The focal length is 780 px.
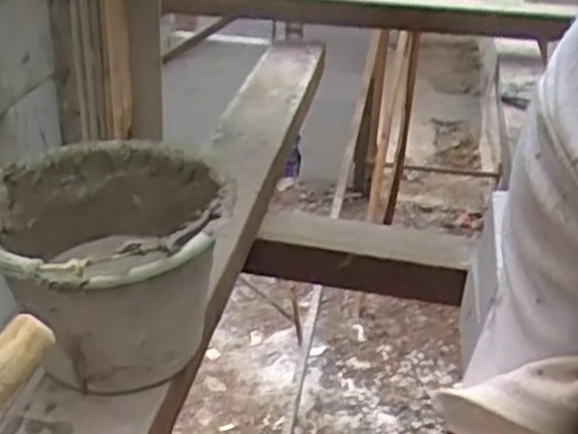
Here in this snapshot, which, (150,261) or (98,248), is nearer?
(150,261)

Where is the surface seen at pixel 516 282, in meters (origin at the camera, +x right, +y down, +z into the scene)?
(0.094, 0.027, 0.317)

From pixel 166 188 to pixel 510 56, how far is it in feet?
5.105

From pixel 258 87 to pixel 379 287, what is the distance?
81.1 cm

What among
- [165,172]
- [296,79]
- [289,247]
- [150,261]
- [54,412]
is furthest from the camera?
[296,79]

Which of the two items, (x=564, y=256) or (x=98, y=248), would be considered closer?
(x=564, y=256)

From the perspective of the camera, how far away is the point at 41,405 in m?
0.823

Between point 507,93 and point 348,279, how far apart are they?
0.862 metres

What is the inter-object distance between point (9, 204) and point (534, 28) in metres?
1.811

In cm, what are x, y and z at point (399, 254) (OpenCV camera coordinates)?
(18.5, 6.3, 129.8)

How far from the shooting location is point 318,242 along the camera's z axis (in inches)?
50.29

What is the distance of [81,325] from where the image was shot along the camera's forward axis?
0.771 m

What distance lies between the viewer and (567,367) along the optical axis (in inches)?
11.51

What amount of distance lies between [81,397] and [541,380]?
0.644 meters

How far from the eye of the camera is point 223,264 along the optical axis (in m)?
1.139

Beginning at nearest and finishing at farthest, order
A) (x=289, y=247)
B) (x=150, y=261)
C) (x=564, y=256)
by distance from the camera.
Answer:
1. (x=564, y=256)
2. (x=150, y=261)
3. (x=289, y=247)

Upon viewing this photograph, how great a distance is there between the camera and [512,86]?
193.9 centimetres

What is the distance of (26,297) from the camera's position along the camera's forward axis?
735 millimetres

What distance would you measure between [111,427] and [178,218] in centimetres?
28.1

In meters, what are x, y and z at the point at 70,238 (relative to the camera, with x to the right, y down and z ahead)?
(-0.263, 0.026, 0.939)

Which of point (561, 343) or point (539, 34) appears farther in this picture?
point (539, 34)

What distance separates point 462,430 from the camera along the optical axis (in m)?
0.336

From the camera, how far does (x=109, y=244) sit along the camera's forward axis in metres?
0.961
